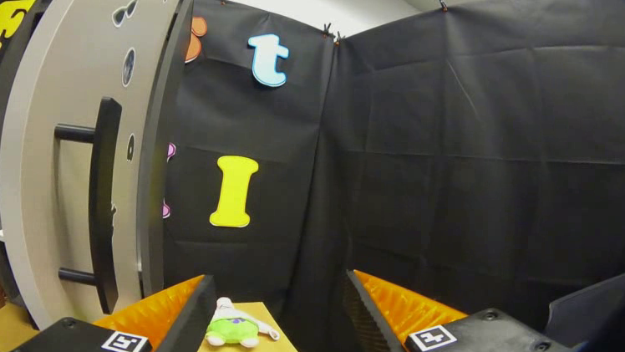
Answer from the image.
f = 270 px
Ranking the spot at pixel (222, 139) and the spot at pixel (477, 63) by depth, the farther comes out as the spot at pixel (222, 139).
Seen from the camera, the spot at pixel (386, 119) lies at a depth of 96 centimetres.
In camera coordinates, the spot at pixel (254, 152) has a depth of 106 centimetres.
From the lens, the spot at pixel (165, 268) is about 90 centimetres away.
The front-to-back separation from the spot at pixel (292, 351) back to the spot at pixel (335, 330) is 36 centimetres.
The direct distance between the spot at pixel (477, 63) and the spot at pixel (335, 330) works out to 125 centimetres.
